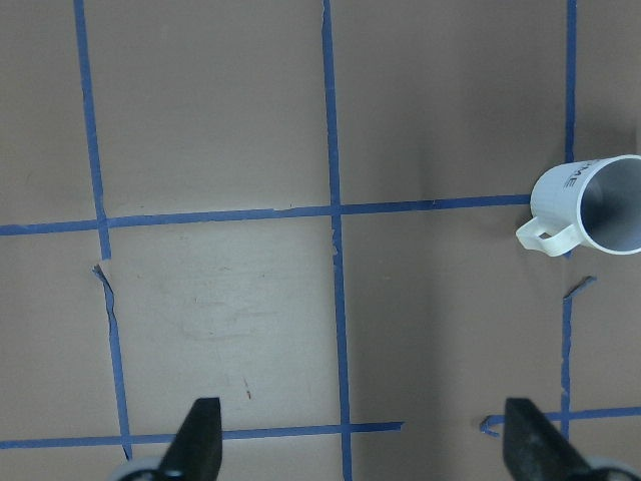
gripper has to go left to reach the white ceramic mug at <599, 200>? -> No
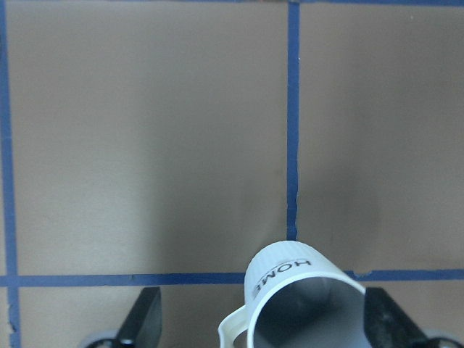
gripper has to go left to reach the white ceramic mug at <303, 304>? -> No
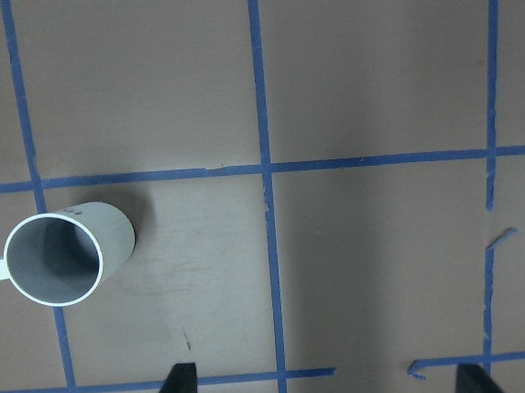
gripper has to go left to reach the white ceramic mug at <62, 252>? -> Yes
